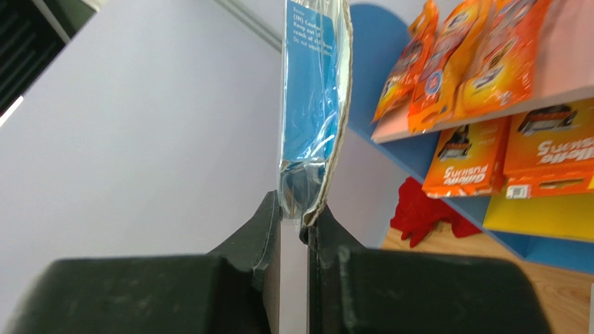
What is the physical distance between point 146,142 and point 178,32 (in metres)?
0.280

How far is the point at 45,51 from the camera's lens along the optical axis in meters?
2.393

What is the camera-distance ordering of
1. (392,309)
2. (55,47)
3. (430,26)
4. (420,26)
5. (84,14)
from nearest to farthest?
(392,309) < (430,26) < (420,26) < (84,14) < (55,47)

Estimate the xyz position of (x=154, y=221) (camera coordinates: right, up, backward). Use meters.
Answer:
(-0.327, -0.131, -0.704)

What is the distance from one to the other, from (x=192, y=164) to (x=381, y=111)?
1.669 feet

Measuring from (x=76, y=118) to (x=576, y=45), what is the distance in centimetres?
80.4

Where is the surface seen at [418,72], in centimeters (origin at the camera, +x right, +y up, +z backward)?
(15.1, 11.3, -35.9)

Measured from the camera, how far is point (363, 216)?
90.1cm

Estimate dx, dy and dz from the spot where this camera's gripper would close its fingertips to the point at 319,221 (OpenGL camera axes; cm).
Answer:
(1.0, -0.2, 4.6)

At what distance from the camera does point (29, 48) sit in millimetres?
2339

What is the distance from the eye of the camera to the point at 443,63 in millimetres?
309

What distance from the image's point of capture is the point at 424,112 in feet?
1.057

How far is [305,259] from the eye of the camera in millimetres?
841

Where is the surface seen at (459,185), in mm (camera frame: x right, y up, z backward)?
(215, -25, -385)

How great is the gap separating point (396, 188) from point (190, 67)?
0.690 m

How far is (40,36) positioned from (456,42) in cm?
304.9

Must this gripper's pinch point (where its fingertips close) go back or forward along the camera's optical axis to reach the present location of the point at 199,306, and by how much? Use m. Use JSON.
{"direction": "back", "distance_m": 0.116}

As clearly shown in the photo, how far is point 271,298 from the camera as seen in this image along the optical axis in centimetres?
8.8

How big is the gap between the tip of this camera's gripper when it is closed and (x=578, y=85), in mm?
223

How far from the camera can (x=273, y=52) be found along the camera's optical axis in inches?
32.36

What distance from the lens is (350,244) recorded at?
0.084 metres

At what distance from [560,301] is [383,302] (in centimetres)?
64.4

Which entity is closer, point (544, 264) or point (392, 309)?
point (392, 309)

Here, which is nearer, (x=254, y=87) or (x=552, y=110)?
(x=552, y=110)

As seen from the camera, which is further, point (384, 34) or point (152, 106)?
point (152, 106)

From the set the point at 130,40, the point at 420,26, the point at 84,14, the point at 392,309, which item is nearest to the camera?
the point at 392,309

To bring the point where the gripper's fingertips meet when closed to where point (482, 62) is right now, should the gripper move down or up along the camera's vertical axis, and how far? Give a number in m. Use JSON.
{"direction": "up", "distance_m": 0.114}
